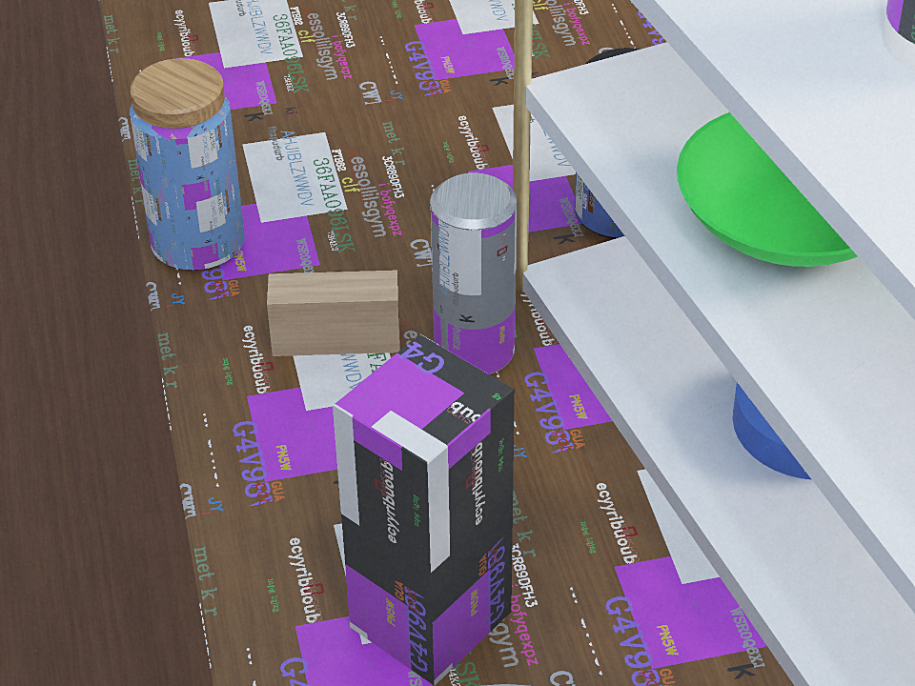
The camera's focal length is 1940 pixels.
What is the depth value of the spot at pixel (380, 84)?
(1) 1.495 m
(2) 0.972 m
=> 1
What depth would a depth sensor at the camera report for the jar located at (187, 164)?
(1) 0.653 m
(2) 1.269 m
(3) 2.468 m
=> 2
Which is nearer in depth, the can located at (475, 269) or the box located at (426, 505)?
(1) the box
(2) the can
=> 1
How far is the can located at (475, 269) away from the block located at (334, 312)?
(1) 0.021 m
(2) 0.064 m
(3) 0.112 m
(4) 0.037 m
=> 3
